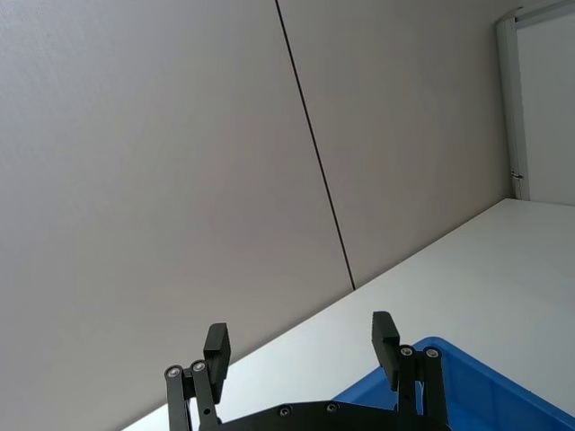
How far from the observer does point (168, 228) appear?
1.460 feet

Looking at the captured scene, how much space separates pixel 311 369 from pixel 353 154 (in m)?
0.323

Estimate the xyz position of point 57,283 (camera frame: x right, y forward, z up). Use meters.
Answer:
(-0.259, 0.394, -0.082)

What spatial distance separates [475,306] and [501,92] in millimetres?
473

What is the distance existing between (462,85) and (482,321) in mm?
435

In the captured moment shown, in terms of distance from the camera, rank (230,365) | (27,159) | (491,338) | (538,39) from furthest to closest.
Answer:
(538,39) → (230,365) → (491,338) → (27,159)

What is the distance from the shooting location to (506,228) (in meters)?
0.658

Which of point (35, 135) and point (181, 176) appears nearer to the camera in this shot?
point (35, 135)

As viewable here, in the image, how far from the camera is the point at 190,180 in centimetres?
45.1

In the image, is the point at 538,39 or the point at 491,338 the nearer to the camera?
the point at 491,338

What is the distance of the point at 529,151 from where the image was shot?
703mm

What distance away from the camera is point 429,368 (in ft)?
0.462

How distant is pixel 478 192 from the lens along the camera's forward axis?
2.392 feet

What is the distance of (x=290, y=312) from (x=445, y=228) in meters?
0.360

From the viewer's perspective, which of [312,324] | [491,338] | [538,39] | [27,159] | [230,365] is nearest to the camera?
[27,159]

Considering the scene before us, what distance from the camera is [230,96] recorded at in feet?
1.516

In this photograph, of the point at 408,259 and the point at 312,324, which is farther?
the point at 408,259

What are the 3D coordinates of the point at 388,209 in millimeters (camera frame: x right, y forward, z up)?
(173, 616, 1)

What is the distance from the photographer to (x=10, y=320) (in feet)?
1.230

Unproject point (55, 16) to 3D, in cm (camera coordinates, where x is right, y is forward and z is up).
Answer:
(-24.3, 36.5, 20.1)

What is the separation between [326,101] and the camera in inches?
20.88

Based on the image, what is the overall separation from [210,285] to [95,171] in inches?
7.98

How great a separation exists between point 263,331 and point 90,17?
45.4 cm
